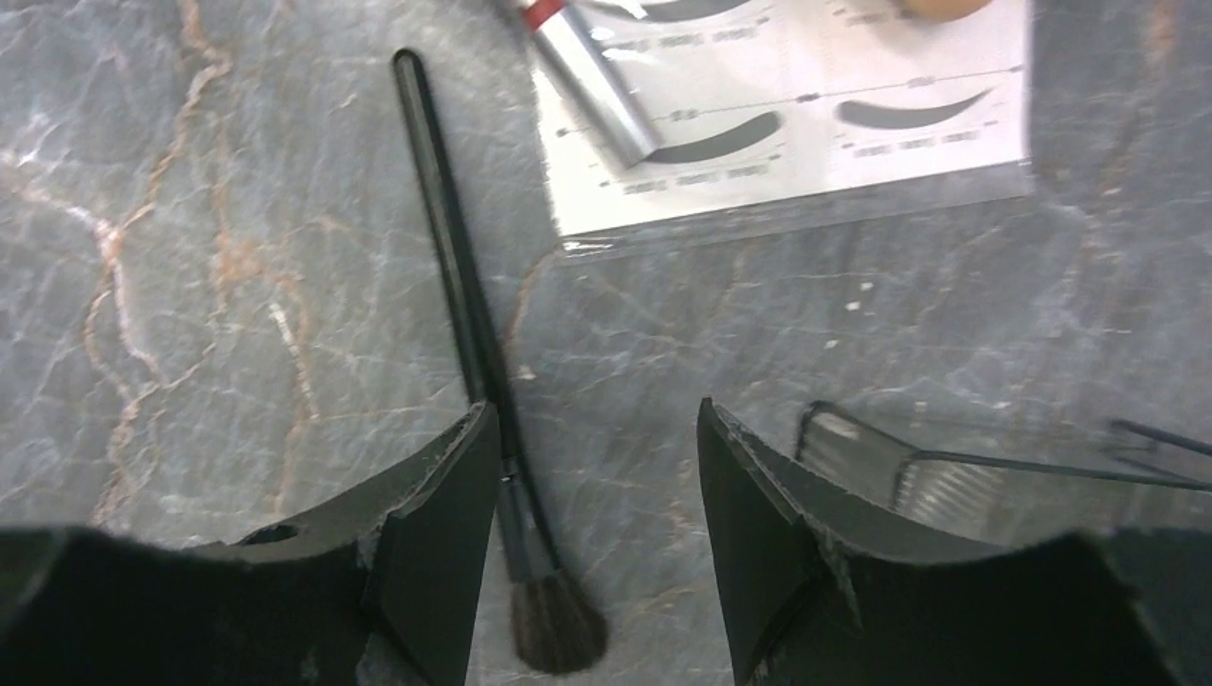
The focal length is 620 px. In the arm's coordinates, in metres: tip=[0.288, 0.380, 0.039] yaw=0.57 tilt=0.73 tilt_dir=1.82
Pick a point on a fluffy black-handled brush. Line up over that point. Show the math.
Fluffy black-handled brush: pixel (558, 620)
Where the gripper would land: (571, 384)
Offset right in the image ≈ -0.007 m
Offset up in the image ≈ -0.068 m
Image right, in the arm's axes = (cos(yaw), sin(yaw)) = (cos(0.57), sin(0.57)) = (0.842, 0.540)
Image up, in the arm's axes = (-sin(yaw), cos(yaw)) = (-0.540, 0.842)
Move = offset right · image right + offset up · image up = -0.007 · (0.842, 0.540) + (-0.068) · (-0.540, 0.842) = (0.031, -0.061) m
Goal = tip + move = (0.288, 0.380) + (0.031, -0.061) = (0.319, 0.319) m
Distance to move = √(0.031² + (-0.061)²) = 0.068 m
Lined up before the move (within 0.02 m)? 0.068 ≥ 0.02, so no
